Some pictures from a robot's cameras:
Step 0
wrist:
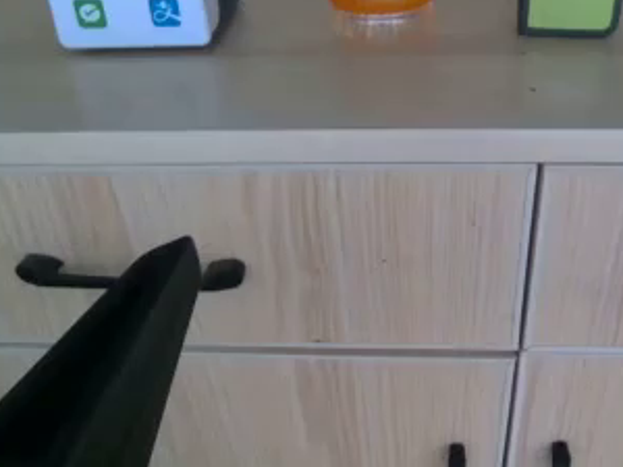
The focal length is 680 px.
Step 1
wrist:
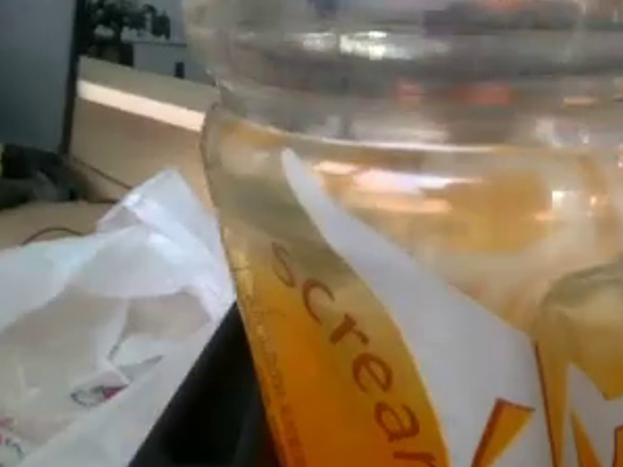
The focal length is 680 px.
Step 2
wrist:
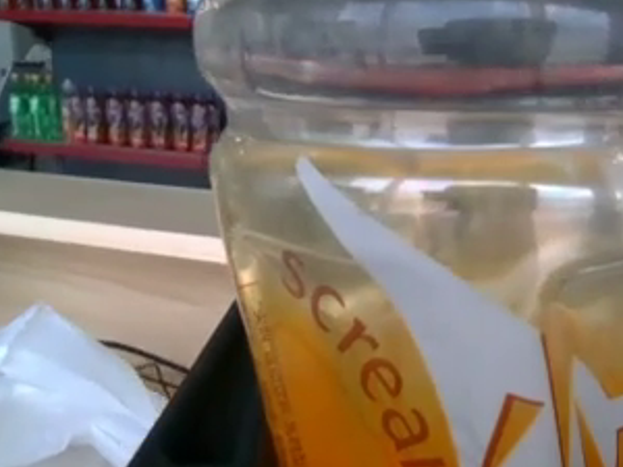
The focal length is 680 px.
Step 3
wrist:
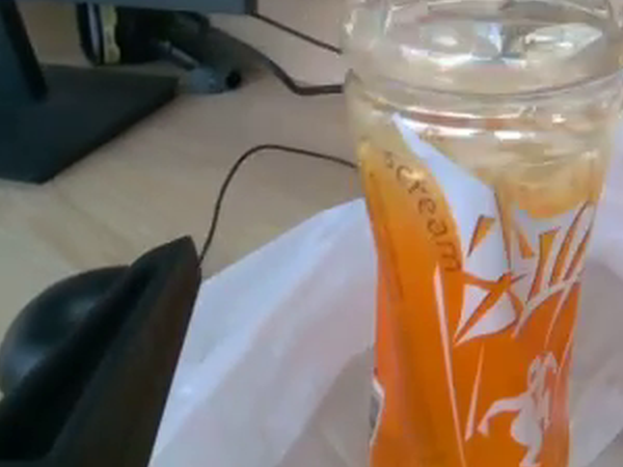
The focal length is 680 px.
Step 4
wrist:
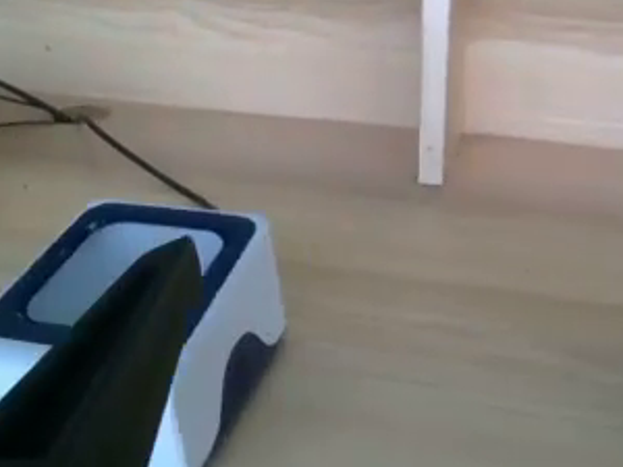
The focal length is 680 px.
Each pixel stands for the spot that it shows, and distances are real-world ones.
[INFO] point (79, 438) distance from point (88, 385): 12 millimeters
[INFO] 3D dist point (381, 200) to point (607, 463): 258 millimeters
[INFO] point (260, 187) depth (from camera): 518 millimeters
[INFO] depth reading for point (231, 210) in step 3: 421 millimeters
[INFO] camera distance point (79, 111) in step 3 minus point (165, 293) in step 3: 422 millimeters
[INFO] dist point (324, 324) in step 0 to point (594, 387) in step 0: 143 millimeters
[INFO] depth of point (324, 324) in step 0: 321 millimeters
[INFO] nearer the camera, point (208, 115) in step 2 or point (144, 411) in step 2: Point (144, 411) in step 2
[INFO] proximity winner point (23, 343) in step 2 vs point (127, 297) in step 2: Point (23, 343) in step 2
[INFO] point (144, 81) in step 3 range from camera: 577 millimeters
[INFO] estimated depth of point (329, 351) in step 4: 350 millimeters
